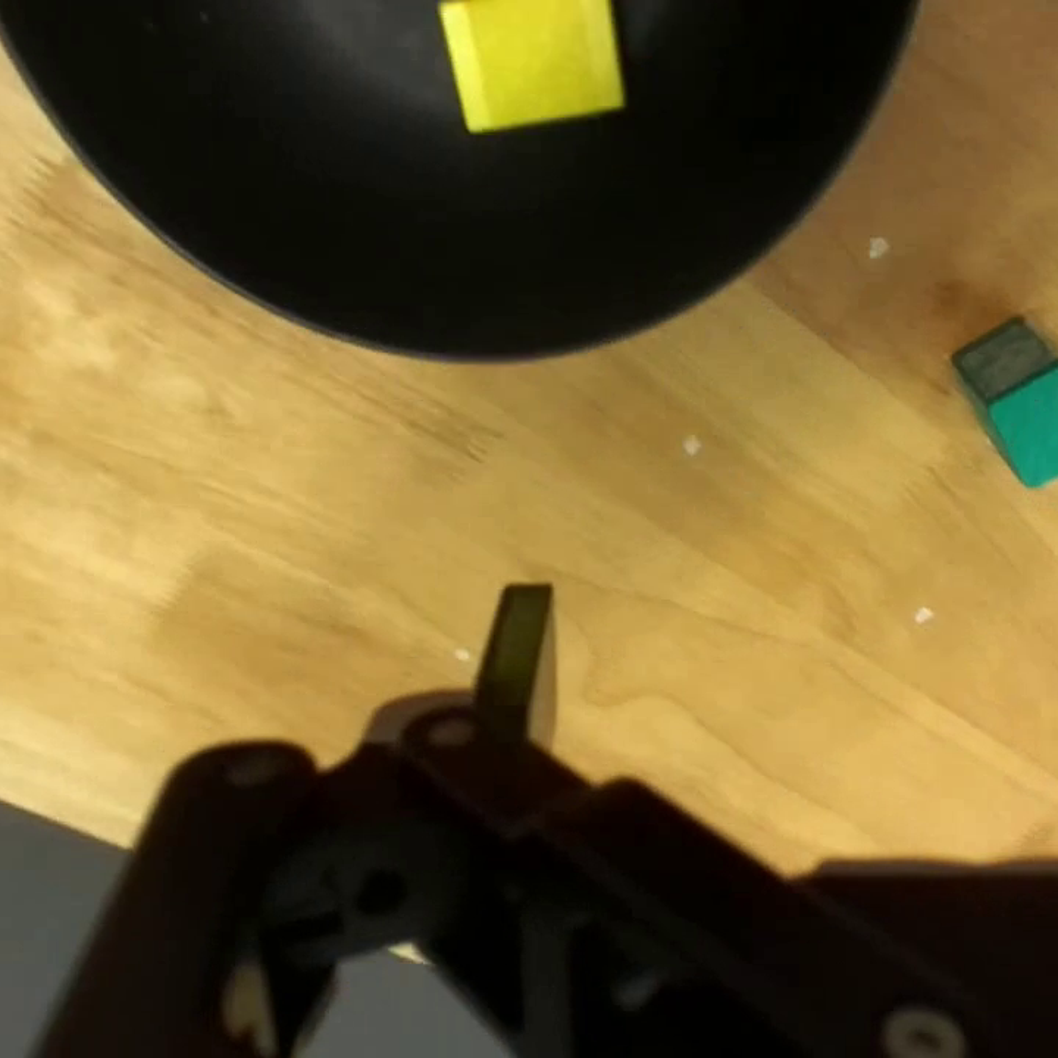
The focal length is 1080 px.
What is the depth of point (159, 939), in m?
0.084
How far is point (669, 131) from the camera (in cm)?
26.0
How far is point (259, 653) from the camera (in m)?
0.353
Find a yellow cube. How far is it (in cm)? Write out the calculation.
Position in the image: (532, 59)
Endpoints: (452, 69), (616, 44)
Size in the image = sqrt((616 - 452)^2 + (69 - 44)^2) = 166 px
Real size ≈ 3.6 cm
Distance = focal length * real size / size in the image = 1080 * 3.6 / 166 = 23.4 cm
